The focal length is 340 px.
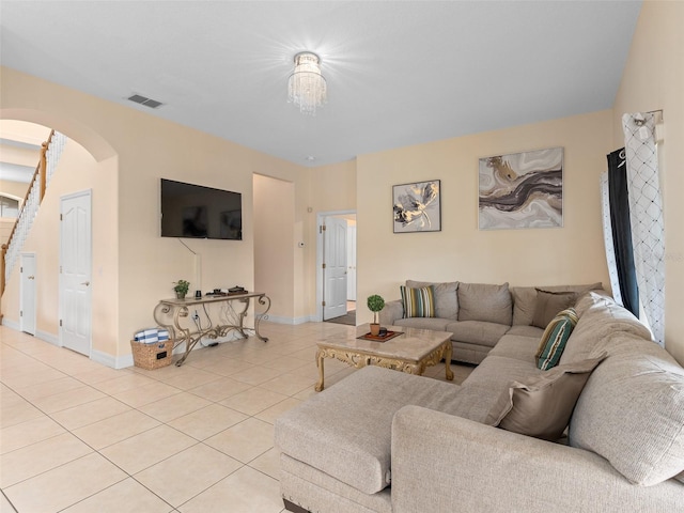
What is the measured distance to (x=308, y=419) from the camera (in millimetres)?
1611

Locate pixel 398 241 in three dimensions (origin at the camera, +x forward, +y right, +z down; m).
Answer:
(5.21, 0.85, -0.23)

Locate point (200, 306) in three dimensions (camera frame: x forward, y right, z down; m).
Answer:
(4.54, -1.87, 0.66)

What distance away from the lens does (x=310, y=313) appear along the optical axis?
6.47 m

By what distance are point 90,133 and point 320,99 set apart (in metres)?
2.51

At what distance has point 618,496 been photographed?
0.97 metres

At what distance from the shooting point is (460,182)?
4715mm

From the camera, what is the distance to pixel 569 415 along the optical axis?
4.31 ft

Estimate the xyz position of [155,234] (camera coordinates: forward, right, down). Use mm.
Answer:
(4086, -2216, -260)

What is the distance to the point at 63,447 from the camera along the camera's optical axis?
224 centimetres

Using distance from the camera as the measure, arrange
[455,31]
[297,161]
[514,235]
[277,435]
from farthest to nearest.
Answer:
[297,161], [514,235], [455,31], [277,435]

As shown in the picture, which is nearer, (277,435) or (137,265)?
(277,435)

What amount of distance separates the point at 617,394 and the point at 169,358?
403 centimetres

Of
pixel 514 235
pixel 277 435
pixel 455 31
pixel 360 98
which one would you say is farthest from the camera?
pixel 514 235

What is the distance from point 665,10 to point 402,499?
2.62 meters

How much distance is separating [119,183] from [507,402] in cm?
415

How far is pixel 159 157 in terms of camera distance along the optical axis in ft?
13.5

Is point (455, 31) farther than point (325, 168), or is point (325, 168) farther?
point (325, 168)

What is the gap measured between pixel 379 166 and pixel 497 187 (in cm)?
178

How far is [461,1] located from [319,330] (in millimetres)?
4607

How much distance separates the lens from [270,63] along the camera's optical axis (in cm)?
288

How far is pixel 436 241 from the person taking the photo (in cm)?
490
